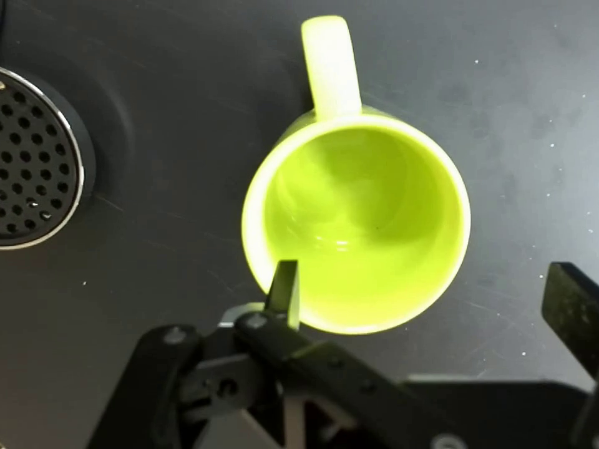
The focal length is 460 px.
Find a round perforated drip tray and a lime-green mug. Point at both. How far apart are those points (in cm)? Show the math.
Round perforated drip tray: at (6, 155), depth ≈ 22.4 cm
Lime-green mug: at (352, 206), depth ≈ 25.6 cm
Difference in the image plane ≈ 17.1 cm
Depth difference = 25.6 - 22.4 = 3.2 cm
Distance = √(difference in the image plane² + depth difference²) = √(17.1² + 3.2²) = 17.4 cm
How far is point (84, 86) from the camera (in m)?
0.242
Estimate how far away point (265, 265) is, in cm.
17.9
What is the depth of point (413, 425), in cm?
7.3
